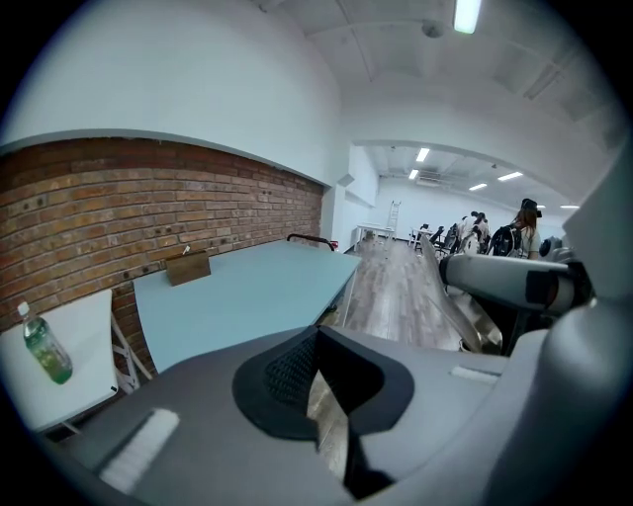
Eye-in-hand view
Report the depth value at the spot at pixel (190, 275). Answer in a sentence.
The image puts the spot at pixel (190, 275) at a depth of 535 mm.
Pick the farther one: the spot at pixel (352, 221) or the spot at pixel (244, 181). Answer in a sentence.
Between the spot at pixel (352, 221) and the spot at pixel (244, 181), the one lying at greater depth is the spot at pixel (352, 221).
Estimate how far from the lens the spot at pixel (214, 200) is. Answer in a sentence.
The camera is separated from the spot at pixel (214, 200) by 777 mm.
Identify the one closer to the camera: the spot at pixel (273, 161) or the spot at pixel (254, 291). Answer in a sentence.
Of the two, the spot at pixel (273, 161) and the spot at pixel (254, 291), the one nearest the camera is the spot at pixel (254, 291).
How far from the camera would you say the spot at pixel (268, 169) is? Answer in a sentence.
The spot at pixel (268, 169) lies at roughly 1090 mm from the camera.
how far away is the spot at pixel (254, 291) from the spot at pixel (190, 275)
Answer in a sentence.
A straight line from the spot at pixel (190, 275) to the spot at pixel (254, 291) would be 311 mm long.
